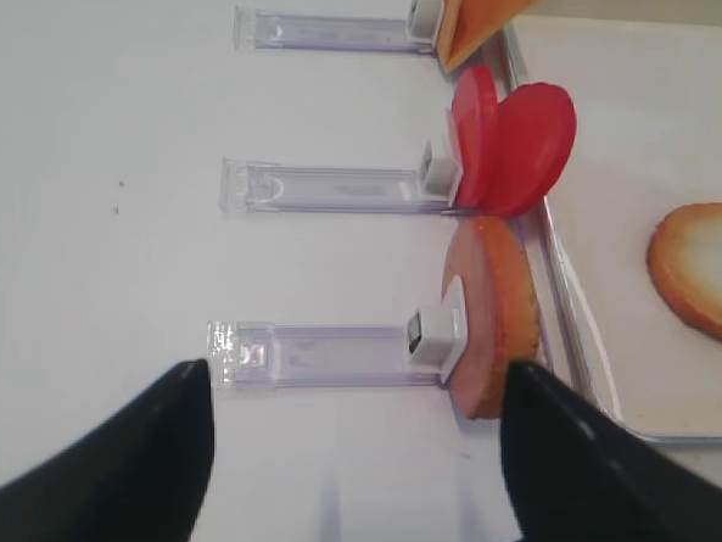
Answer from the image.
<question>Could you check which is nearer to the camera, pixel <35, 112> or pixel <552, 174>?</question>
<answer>pixel <552, 174></answer>
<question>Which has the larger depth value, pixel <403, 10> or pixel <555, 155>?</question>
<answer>pixel <403, 10></answer>
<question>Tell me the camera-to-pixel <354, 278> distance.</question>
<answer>approx. 357 millimeters</answer>
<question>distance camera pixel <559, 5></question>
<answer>approx. 484 millimeters</answer>
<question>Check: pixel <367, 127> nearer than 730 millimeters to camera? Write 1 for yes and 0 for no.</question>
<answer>1</answer>
